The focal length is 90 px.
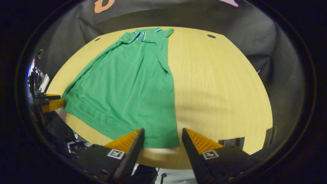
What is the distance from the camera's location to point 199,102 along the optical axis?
17.0 centimetres

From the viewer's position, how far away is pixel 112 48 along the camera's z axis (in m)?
0.300

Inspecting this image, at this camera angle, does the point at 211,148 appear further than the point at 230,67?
No

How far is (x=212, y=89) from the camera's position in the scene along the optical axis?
18.6 centimetres

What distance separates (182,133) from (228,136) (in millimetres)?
95

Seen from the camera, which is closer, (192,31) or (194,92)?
(194,92)

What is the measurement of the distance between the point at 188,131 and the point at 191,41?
389 millimetres

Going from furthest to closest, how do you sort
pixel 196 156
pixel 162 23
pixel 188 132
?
pixel 162 23
pixel 188 132
pixel 196 156

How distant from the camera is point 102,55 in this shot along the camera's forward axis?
276 mm

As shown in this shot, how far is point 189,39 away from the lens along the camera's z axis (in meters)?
0.345

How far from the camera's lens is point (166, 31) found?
0.379 metres

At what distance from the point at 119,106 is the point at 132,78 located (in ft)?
0.273

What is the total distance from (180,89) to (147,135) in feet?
0.404

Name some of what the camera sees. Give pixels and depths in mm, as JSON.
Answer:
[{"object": "collar", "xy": [141, 35], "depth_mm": 376}, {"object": "dark fitting", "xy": [232, 142], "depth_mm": 102}, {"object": "shirt", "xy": [128, 92], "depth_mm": 187}]

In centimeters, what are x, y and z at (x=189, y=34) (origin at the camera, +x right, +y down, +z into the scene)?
(13.9, -34.4, 38.6)

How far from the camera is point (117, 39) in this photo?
0.401 m

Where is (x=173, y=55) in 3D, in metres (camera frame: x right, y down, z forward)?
(0.030, -0.129, 0.263)

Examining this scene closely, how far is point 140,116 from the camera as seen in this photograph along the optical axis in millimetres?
157
